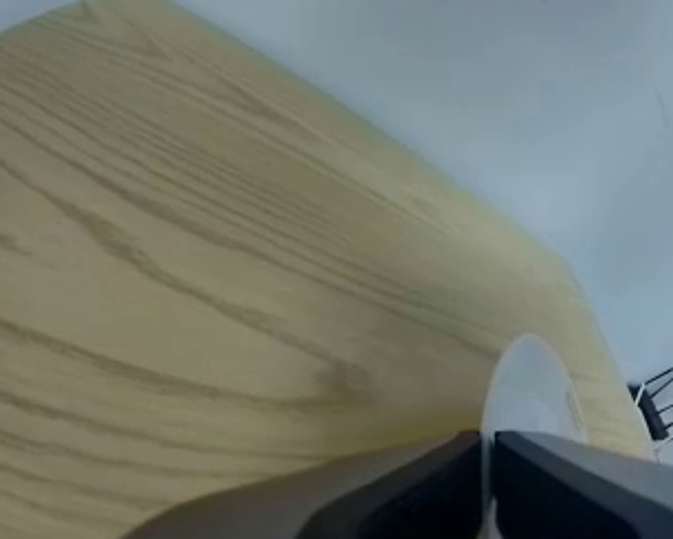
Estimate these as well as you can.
Q: Tell me which of pixel x=663, y=298 and pixel x=295, y=414 sits nearer to the lens.
A: pixel x=295, y=414
Q: Estimate how far from the lens pixel x=528, y=25 is. Measure in inches. No need to be exact. Don't use digits.
A: eight inches
Q: Verify: pixel x=630, y=106 has smaller depth from the camera than pixel x=337, y=293. True or false?
A: false
Q: Would you say pixel x=647, y=188 or pixel x=665, y=361 is farther from the camera?
A: pixel x=665, y=361
Q: Measure the straight-line distance from pixel x=665, y=361 to pixel x=295, y=414. Measure in inches. No need to be exact. Don't use digits.
A: fifty-one inches
Q: What is the distance between pixel x=528, y=25 and pixel x=647, y=188, measured point to point in inches? No need to be exact. Don't use digits.
A: eleven inches
